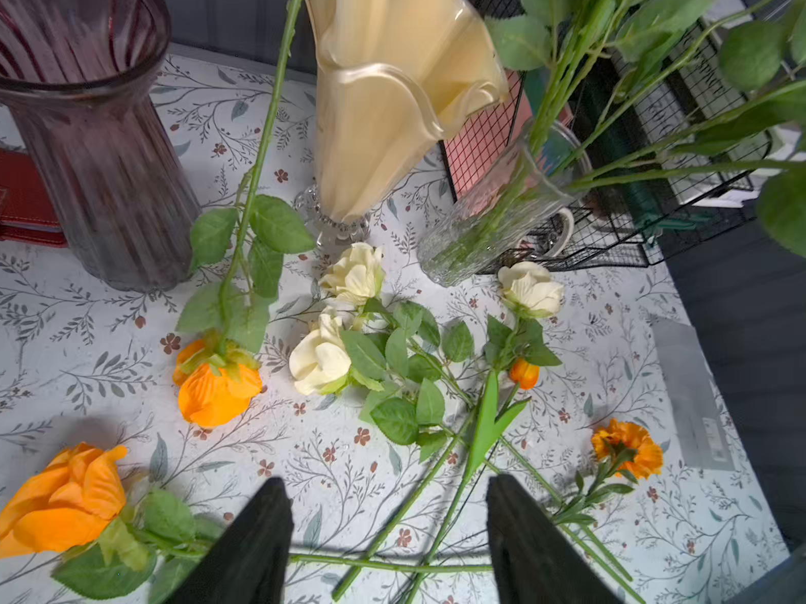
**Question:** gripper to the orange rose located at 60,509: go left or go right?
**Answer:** Looks like left.

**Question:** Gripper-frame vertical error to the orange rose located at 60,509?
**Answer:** Go 118 millimeters down.

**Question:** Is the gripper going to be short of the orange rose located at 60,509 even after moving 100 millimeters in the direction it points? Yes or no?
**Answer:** No.

